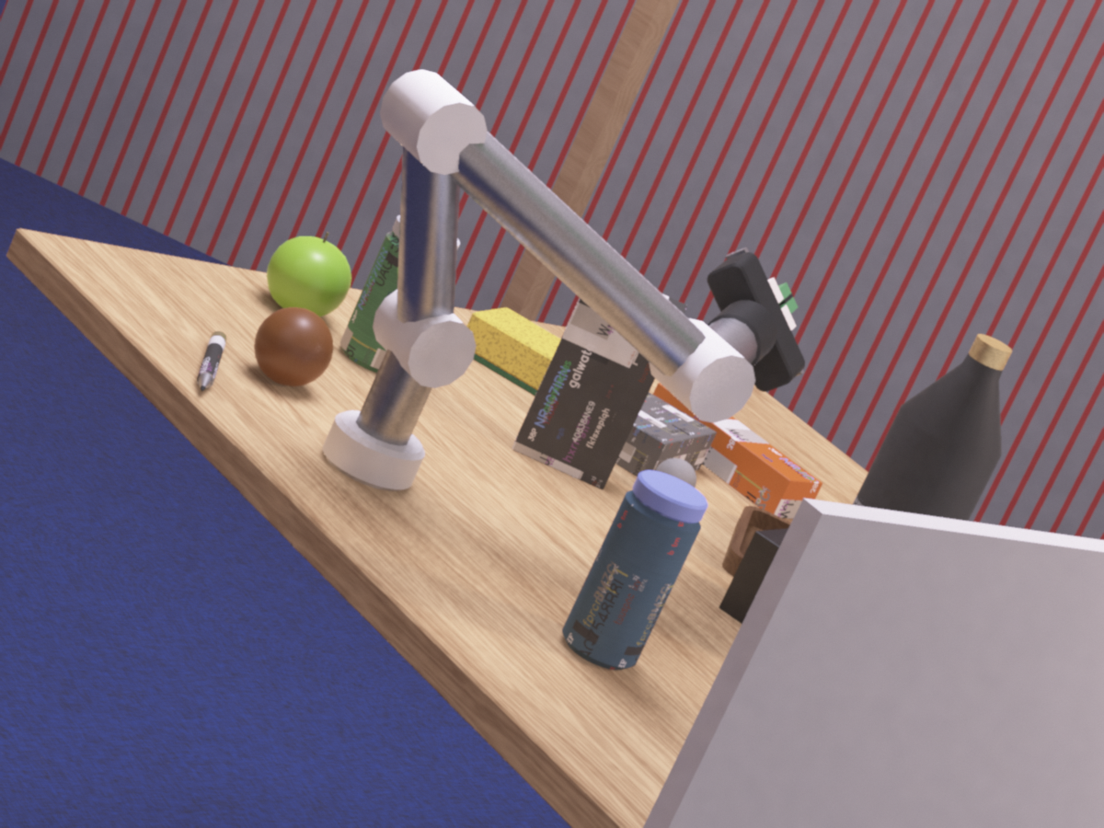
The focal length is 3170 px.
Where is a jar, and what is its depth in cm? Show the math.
Location: (635, 570)
Edges: (591, 661), (678, 479)
Apparent span = sqrt((678 - 591)^2 + (661 - 479)^2) = 202 px
Physical span: about 15.2 cm
Distance from the camera = focal length * physical span / apparent span = 3170 * 15.2 / 202 = 238.5 cm
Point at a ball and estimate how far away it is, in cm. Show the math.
Location: (293, 347)
Edges: (254, 346), (332, 346)
Apparent span = 332 - 254 = 78 px
Physical span: about 6.5 cm
Distance from the camera = focal length * physical span / apparent span = 3170 * 6.5 / 78 = 264.2 cm
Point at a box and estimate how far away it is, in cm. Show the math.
Location: (587, 399)
Edges: (545, 373), (637, 415)
Apparent span = sqrt((637 - 545)^2 + (415 - 373)^2) = 101 px
Physical span: about 8.8 cm
Distance from the camera = focal length * physical span / apparent span = 3170 * 8.8 / 101 = 276.2 cm
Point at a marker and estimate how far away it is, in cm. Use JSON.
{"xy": [212, 360], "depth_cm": 261.2}
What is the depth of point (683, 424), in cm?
291.3
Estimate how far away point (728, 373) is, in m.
2.488
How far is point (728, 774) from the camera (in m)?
2.098
